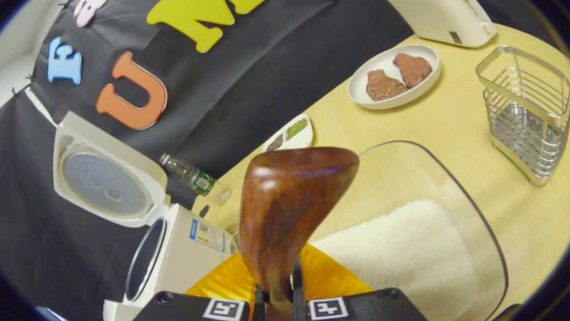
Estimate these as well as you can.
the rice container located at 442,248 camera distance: 140 mm
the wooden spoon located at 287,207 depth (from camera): 66 mm
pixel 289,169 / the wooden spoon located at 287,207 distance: 14 mm
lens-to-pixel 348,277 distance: 93 mm
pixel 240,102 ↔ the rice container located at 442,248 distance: 724 mm
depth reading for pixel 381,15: 523 mm
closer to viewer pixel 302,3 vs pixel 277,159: Pixel 277,159
